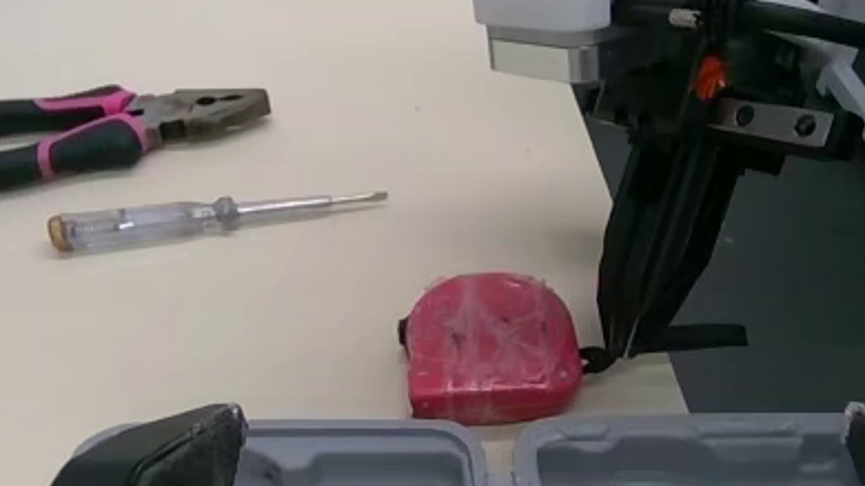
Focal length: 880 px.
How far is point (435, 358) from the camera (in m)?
0.285
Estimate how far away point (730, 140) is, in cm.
25.3
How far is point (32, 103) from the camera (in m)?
0.377
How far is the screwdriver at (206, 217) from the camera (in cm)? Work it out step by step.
Actual size ≈ 13.1 cm
Endpoints: (50, 234), (386, 199)
Size in the image = √((386 − 50)² + (234 − 199)²) = 338 px
Depth = focal length × actual size / size in the image = 880 × 13.1 / 338 = 34.1 cm
